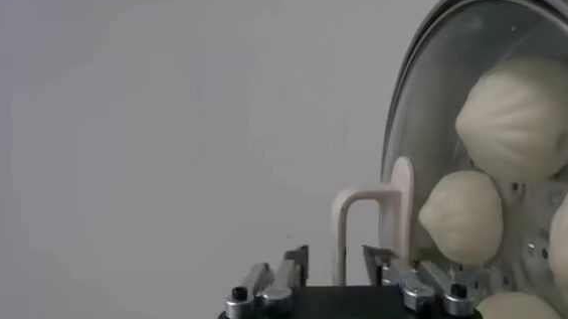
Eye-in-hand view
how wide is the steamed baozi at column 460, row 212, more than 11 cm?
Nope

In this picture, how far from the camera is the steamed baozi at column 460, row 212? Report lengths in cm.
25.5 cm

